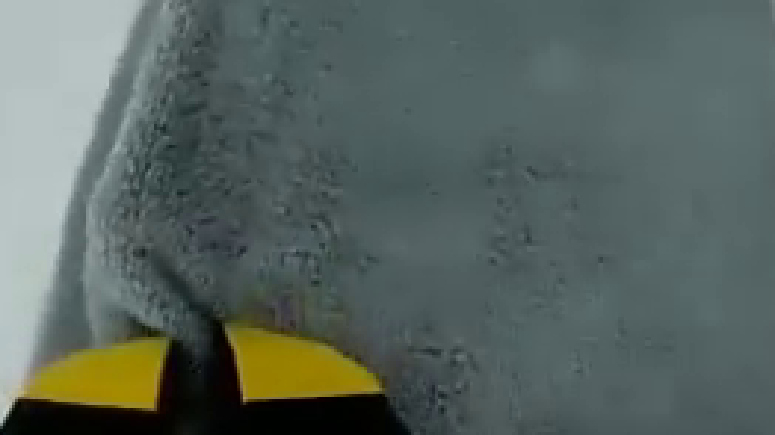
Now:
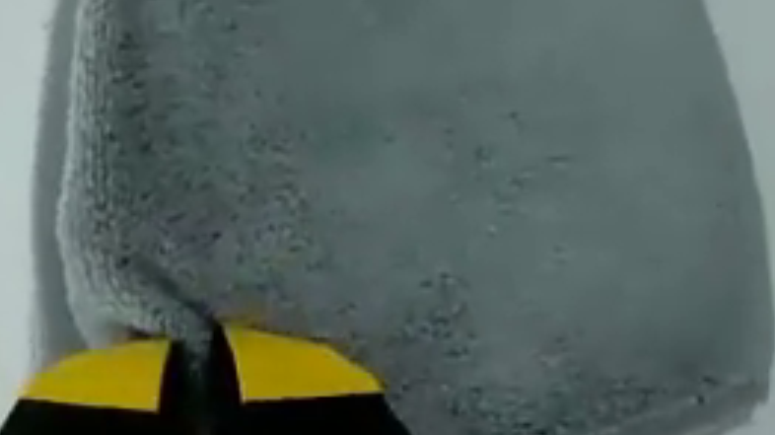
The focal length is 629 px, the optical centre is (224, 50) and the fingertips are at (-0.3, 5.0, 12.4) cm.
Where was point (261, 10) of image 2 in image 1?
[344, 34]
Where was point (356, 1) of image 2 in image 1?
[445, 44]
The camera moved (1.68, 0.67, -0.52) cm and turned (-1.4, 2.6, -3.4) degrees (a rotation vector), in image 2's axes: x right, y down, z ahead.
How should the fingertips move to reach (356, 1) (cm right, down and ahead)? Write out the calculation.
In image 1: (445, 44)
Lens distortion: too large to triangulate
Depth by eye ≈ 14.9 cm
Right of the camera = (x − centre x) × depth ÷ focal length = (356 − 224) × 14.9 ÷ 629 = 3.1 cm
Down from the camera = (y − centre y) × depth ÷ focal length = (1 − 50) × 14.9 ÷ 629 = -1.2 cm
From the fingertips = (right, down, depth) − fingertips = (3.1, -1.2, 14.9) − (-0.3, 5.0, 12.4) = (3.4, -6.2, 2.5) cm
Would closing now pinch that exact spot? no
